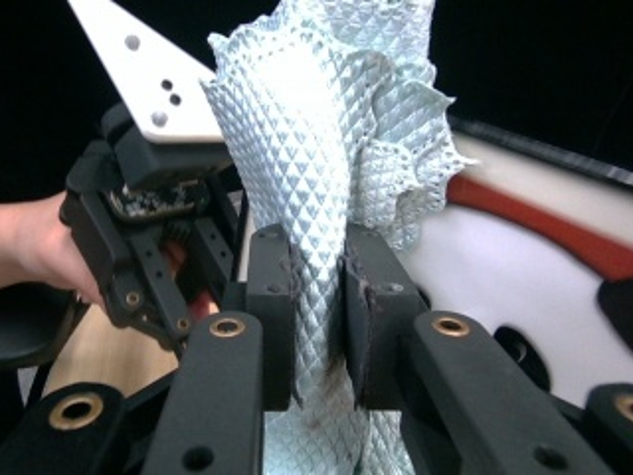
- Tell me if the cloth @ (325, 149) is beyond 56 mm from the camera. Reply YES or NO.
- YES
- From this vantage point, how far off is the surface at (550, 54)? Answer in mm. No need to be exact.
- 1012 mm
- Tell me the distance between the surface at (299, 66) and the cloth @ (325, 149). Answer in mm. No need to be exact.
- 18 mm
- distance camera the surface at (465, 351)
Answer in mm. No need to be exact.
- 65 mm
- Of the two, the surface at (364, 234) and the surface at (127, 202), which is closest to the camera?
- The surface at (364, 234)
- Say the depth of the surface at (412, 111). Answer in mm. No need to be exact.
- 94 mm
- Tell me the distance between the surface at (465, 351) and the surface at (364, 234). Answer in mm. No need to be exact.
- 37 mm
